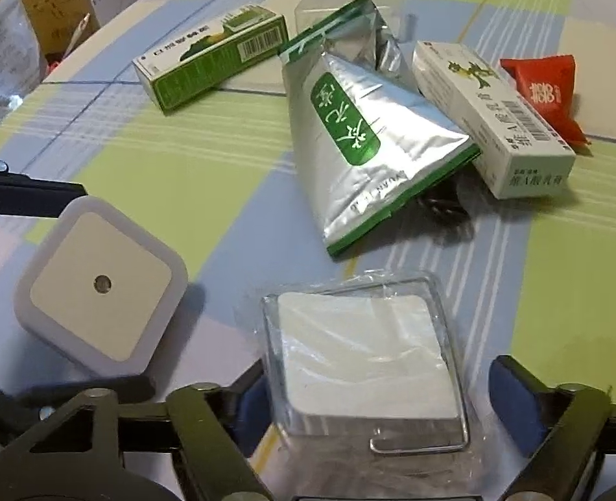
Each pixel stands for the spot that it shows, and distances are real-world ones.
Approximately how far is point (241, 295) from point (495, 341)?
113mm

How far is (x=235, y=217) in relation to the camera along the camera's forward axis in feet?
0.844

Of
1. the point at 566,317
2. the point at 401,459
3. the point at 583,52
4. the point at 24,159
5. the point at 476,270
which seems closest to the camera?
the point at 401,459

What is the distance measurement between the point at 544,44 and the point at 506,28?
0.125 feet

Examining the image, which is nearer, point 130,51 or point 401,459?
point 401,459

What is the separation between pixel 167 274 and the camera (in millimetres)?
205

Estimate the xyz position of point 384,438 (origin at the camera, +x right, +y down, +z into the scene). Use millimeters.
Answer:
(18, 48, 116)

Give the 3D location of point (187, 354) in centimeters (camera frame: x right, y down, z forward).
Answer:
(-5.4, 4.5, 20.6)

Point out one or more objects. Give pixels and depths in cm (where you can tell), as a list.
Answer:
- white box [492,117]: 21.2 cm
- clear plastic packet [362,357]
- red sachet [547,91]: 24.2 cm
- green box [213,59]: 33.9 cm

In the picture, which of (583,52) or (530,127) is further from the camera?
(583,52)

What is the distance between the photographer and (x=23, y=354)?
22.4cm

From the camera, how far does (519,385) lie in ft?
0.343

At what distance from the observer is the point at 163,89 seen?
0.331 metres

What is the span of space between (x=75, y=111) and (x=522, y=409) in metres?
0.415

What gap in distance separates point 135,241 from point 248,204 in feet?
0.254

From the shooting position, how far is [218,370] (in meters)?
0.198

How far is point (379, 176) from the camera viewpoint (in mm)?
216

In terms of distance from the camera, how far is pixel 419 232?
0.225 m
